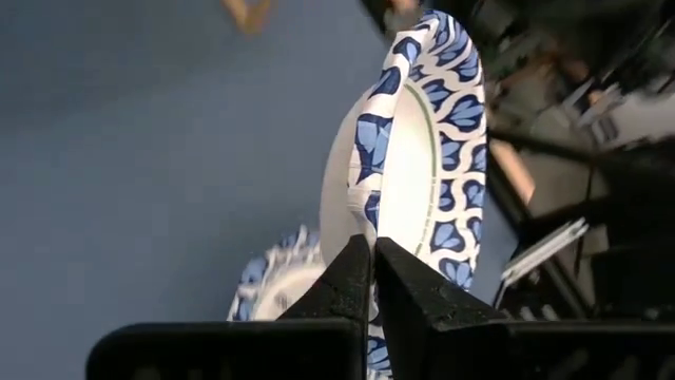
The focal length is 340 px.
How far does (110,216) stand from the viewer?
26.1 centimetres

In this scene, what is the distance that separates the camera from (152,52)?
330mm

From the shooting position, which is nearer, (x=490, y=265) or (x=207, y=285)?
(x=207, y=285)

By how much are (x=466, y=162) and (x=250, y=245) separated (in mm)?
215

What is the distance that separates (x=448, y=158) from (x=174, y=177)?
0.235m

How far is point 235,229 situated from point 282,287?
0.070 meters

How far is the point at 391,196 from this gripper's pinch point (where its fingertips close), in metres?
0.073

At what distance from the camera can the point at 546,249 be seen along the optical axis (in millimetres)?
599

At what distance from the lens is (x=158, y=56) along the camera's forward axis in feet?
1.092

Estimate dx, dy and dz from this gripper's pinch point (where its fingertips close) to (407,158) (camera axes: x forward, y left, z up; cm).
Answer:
(7.5, -2.6, 3.8)

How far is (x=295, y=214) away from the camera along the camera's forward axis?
369 mm

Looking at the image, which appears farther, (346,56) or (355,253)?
(346,56)

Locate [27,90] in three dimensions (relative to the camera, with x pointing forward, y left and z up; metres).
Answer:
(0.256, 0.237, 0.078)

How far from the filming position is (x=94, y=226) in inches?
9.95

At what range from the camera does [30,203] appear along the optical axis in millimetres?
234

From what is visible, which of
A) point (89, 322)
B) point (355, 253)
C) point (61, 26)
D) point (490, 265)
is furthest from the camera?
point (490, 265)

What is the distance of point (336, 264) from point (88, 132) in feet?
0.929

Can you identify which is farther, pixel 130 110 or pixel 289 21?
pixel 289 21

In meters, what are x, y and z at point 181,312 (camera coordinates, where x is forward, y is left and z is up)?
(0.269, 0.125, -0.094)

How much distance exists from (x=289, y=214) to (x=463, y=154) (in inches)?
8.46

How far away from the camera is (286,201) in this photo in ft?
1.210

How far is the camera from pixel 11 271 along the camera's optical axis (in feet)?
0.711

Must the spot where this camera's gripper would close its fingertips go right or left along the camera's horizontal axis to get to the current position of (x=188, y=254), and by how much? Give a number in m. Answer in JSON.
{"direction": "left", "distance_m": 0.138}

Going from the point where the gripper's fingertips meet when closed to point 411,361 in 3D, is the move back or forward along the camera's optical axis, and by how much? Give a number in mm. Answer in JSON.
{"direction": "back", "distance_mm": 41}

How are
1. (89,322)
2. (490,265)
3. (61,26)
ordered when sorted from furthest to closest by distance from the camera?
(490,265)
(61,26)
(89,322)

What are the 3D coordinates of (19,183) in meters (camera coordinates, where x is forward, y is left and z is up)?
(0.234, 0.223, 0.007)

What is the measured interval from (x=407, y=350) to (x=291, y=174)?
1.070 ft
